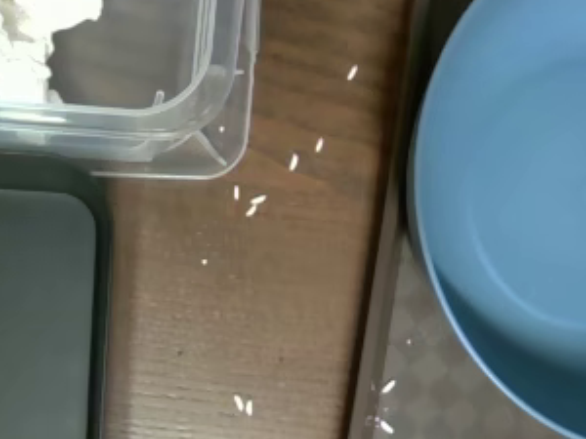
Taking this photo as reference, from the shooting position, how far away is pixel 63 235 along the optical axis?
243 millimetres

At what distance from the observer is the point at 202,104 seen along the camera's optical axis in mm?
156

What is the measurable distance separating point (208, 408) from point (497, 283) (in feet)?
0.437

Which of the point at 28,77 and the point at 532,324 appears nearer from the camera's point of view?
the point at 28,77

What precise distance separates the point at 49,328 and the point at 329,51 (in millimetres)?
161

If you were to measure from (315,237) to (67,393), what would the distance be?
0.119 m

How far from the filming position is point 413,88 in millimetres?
277

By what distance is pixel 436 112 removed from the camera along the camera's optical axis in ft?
0.868

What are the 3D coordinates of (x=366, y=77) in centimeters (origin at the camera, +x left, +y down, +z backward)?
(-3.0, -5.9, -27.4)

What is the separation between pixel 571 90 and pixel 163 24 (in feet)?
0.579

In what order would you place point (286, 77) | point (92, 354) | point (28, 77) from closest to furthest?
point (28, 77), point (92, 354), point (286, 77)

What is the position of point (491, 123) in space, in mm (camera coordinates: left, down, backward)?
(-83, -40, -282)

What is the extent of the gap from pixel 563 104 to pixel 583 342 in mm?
103

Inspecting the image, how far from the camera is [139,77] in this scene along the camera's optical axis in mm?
251

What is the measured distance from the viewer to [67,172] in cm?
24.0

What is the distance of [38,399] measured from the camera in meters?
0.238

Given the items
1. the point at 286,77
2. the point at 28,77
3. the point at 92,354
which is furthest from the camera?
the point at 286,77

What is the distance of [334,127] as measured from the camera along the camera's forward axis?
27.1cm

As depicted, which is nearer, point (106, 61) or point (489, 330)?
point (106, 61)

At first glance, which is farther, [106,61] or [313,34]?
[313,34]

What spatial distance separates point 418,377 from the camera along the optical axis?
270mm

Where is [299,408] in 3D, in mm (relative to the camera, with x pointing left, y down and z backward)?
(-2, 79, -262)

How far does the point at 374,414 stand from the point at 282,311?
58mm
